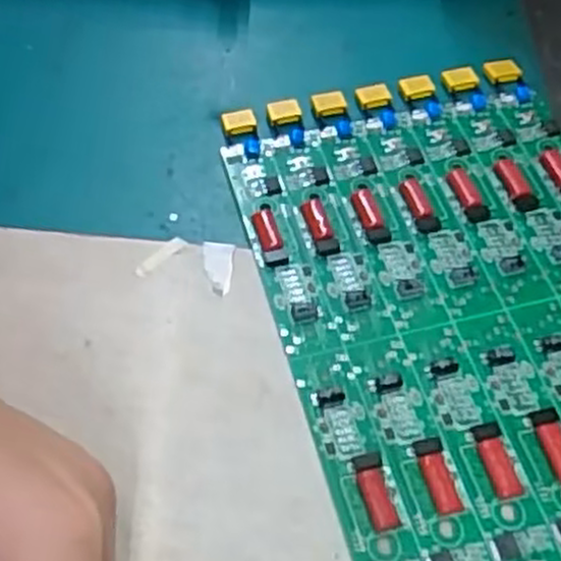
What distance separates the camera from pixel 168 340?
264 mm

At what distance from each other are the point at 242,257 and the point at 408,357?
0.065 m

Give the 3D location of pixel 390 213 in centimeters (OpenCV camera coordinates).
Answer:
(3.9, -2.5, 29.4)

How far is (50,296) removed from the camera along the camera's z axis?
0.885 feet

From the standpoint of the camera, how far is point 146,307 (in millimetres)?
270

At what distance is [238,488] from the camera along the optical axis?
24.6cm

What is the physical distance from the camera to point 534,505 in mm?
250

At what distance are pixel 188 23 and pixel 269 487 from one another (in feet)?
0.663

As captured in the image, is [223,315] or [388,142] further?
[388,142]

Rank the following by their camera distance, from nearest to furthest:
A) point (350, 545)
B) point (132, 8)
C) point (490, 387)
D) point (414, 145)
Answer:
point (350, 545) → point (490, 387) → point (414, 145) → point (132, 8)

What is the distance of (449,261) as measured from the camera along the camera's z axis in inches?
11.25

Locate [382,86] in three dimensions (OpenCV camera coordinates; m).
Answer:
(0.041, -0.079, 0.320)

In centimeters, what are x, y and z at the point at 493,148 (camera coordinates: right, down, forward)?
(8.1, -5.2, 31.2)

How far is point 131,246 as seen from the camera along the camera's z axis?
28.1 centimetres

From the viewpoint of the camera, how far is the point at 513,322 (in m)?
0.276

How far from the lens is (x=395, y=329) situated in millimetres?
273

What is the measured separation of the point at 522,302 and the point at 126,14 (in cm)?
20.5

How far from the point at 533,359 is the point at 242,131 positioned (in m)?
0.131

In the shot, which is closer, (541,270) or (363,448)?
(363,448)

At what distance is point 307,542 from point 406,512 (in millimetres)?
30

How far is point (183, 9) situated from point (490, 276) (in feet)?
0.575

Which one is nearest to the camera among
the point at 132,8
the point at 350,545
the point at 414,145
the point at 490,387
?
the point at 350,545
